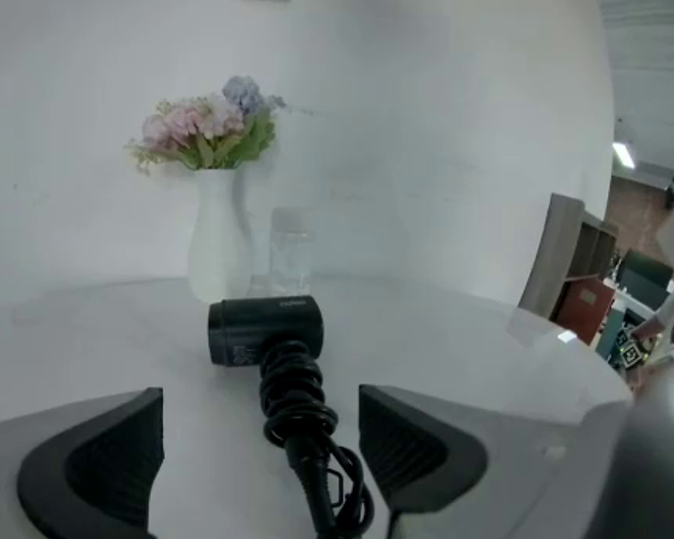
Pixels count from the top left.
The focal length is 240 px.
1. How far does pixel x=466, y=343 sit from pixel x=162, y=368, in cm? No need to be exact. Reply in plain English.
It's about 44 centimetres.
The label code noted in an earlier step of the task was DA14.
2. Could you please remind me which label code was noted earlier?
The label code noted earlier was DA14.
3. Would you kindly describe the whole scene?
A black hair dryer with its cord coiled around the handle lies on a glossy white table, between the two dark gripper fingers. Behind it are a white vase of pink and bluish-purple flowers and a clear container, against a pale wall. Furniture and assorted clutter can be seen in the background on the right.
4. Could you check which is nearer to the camera, pixel x=414, y=72 or the black hair dryer seen at x=264, y=332? Reply in plain English.
The black hair dryer seen at x=264, y=332 is nearer the lens.
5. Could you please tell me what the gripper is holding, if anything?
The gripper is open and isn't holding anything.
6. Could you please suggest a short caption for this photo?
Black hair dryer on white table
7. Could you estimate how far pixel x=160, y=187 is from the camera, in cm? No need to be exact. Reply in plain English.
Maybe 32 centimetres.
8. Depth of pixel x=162, y=368 from the viewer, in cm? No need to be exact. Reply in plain English.
Close to 21 centimetres.
